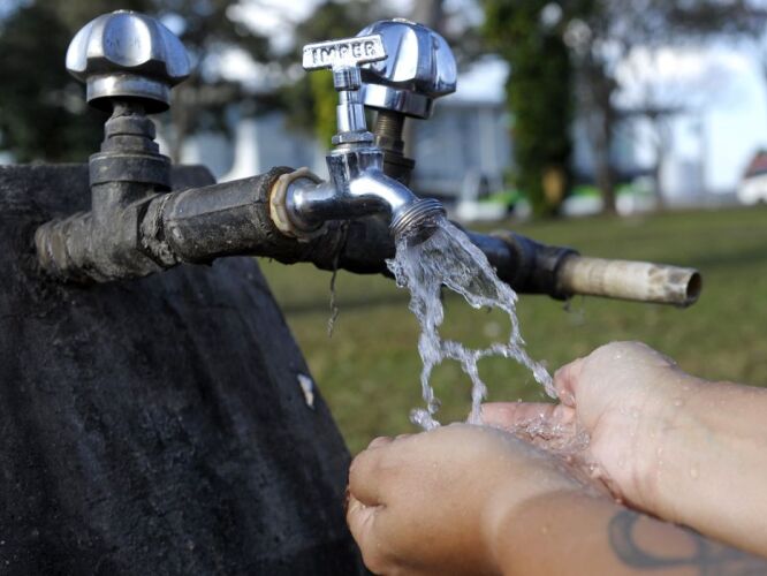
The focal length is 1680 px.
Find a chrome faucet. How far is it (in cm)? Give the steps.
Pixel: (349, 158)
Edge pixels: (342, 40), (351, 218)
Size in the image = √((351 − 342)² + (218 − 40)²) = 178 px
Physical size ≈ 8.0 cm
Depth = focal length × physical size ÷ size in the image = 1680 × 8.0 ÷ 178 = 75.5 cm
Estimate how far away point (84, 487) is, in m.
0.833
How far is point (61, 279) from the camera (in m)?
0.867
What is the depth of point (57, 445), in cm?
83.3
